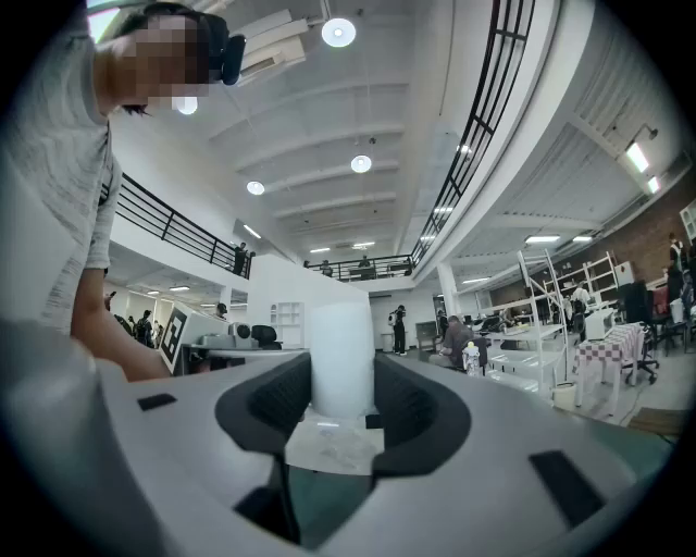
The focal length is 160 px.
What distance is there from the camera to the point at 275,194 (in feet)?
19.545

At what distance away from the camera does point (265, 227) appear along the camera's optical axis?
6692 mm

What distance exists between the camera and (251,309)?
15.469ft

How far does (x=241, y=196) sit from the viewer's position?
524.5 cm

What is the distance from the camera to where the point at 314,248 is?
9.598 metres

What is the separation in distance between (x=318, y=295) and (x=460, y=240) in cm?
375.3

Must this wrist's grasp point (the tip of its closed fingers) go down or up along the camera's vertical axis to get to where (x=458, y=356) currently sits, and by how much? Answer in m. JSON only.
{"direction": "down", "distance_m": 1.061}

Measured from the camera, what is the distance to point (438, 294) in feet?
21.895

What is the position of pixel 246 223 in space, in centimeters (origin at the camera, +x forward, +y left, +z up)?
(562.7, 392.1, 195.9)

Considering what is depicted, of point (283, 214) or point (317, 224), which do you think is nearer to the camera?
point (283, 214)

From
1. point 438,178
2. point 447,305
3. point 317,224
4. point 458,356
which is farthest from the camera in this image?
point 317,224

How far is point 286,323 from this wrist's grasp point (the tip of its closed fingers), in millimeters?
4853

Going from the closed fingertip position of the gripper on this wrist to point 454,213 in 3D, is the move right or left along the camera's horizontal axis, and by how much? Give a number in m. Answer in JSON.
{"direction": "right", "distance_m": 1.825}

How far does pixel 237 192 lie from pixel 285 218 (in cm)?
253.0

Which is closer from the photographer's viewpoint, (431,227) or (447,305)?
(447,305)

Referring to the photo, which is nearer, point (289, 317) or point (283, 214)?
point (289, 317)

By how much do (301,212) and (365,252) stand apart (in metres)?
4.500

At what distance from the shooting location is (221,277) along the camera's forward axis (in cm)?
403.3

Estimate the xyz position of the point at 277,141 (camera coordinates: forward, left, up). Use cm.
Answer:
(400.4, 213.6, 406.4)

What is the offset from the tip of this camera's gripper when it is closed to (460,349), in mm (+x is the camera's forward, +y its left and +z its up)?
(1702, -1511, -955)

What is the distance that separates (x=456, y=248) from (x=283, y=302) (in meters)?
4.598

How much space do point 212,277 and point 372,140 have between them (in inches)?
224.71

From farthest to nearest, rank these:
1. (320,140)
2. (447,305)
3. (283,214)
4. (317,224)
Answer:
(317,224), (283,214), (320,140), (447,305)

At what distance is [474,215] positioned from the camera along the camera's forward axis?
1.989m

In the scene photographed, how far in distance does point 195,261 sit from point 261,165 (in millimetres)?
3815

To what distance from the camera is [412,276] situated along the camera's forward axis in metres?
5.850

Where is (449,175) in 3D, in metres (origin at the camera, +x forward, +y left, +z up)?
(2.601, -1.992, 1.916)
